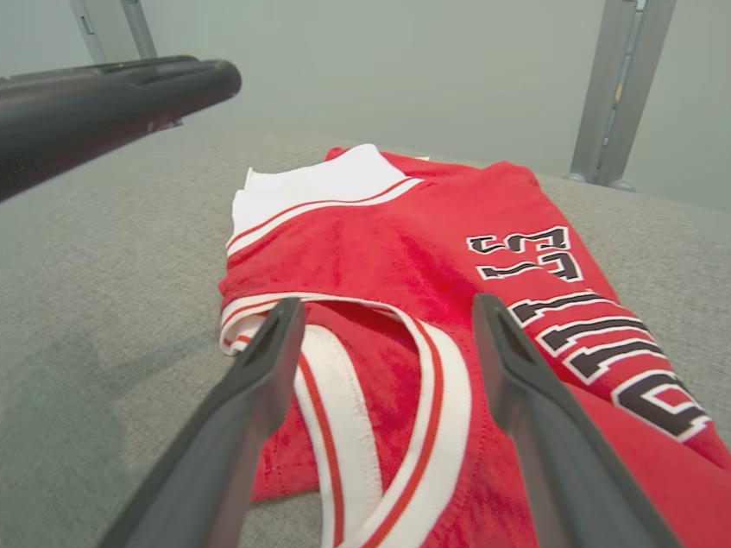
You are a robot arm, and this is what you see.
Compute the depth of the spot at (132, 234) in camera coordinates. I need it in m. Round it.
0.32 meters
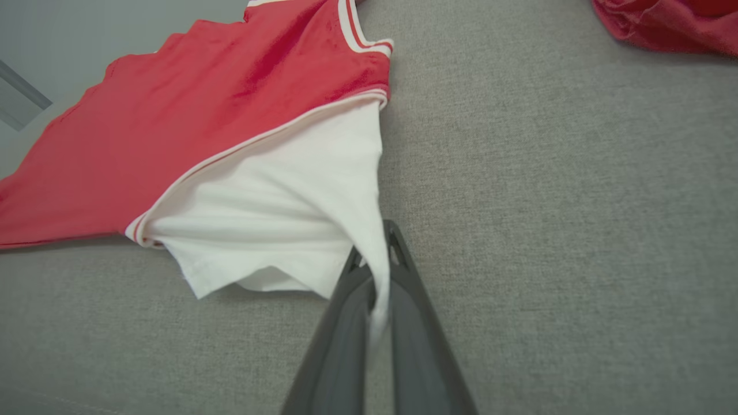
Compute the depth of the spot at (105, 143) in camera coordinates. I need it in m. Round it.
0.24 meters
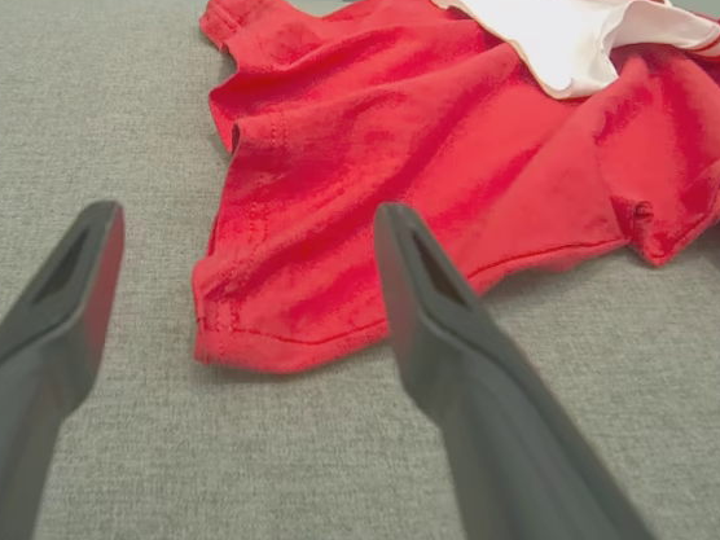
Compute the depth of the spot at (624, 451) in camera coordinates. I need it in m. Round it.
0.20 meters
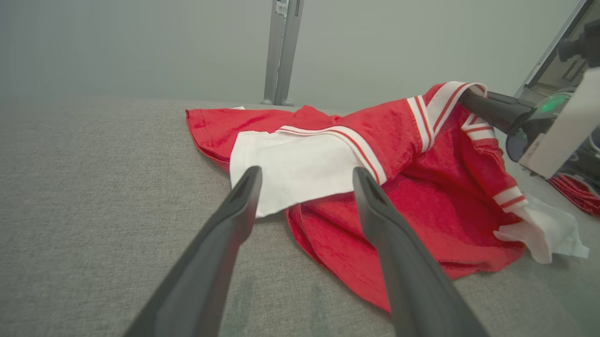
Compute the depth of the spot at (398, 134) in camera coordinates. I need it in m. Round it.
0.22 meters
